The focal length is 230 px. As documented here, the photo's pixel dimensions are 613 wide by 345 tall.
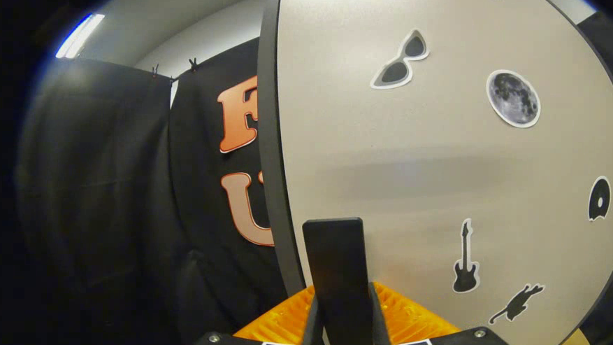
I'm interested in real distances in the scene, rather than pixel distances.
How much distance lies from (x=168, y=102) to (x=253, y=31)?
1.948 feet

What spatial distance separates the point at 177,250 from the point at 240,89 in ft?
2.73

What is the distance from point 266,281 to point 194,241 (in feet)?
1.26

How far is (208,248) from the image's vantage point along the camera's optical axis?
904mm

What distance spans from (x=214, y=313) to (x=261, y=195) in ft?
2.33

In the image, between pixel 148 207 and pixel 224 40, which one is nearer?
pixel 148 207

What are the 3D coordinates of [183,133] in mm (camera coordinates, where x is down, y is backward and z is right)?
(-219, -960, -586)

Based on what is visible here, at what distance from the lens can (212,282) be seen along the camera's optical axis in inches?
35.13

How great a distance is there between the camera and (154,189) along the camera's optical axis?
0.86 metres

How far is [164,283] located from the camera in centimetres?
75.9

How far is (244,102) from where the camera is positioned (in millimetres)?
867

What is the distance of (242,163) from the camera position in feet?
2.83

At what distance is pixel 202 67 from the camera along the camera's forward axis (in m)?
0.98

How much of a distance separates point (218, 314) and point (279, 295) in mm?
367

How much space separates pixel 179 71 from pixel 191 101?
13.59 inches

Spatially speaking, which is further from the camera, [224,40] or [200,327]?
[224,40]

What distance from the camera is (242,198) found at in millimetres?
862

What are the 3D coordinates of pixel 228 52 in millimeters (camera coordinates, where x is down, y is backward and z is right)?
(-674, -938, -410)

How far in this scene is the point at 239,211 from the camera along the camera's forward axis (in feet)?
2.84

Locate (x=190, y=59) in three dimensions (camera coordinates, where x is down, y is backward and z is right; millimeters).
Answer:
(-750, -1039, -698)
